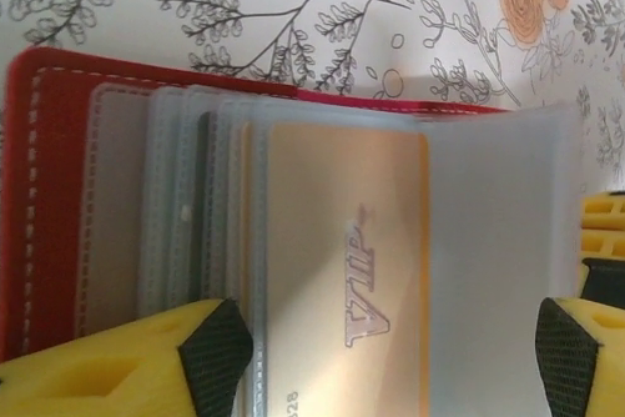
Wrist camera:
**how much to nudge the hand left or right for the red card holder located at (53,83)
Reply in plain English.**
The arm's lateral step to align the jaws with the red card holder located at (53,83) is 5.9cm to the left.

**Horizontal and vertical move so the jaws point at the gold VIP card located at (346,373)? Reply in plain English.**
Lining up the fingers on the gold VIP card located at (346,373) means moving them 0.9cm to the left and 2.2cm down.

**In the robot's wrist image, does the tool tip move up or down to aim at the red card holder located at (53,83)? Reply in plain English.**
In the camera picture, the jaws need to travel toward the red card holder located at (53,83) by going up.

